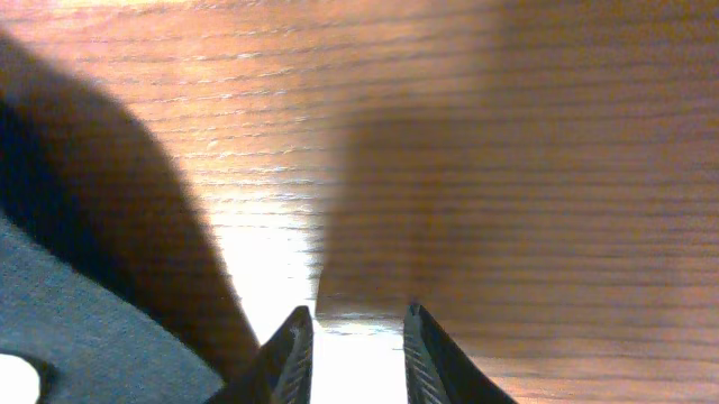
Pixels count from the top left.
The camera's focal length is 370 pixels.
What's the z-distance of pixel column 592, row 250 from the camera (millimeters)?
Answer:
96 millimeters from the camera.
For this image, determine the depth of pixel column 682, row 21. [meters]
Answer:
0.088 meters or so.
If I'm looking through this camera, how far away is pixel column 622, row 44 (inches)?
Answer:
Estimated at 3.5 inches.
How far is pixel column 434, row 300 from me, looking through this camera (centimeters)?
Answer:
10.2 centimeters or so.
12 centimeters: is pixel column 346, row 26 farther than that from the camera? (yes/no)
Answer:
No
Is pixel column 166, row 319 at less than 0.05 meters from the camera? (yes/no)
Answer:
No
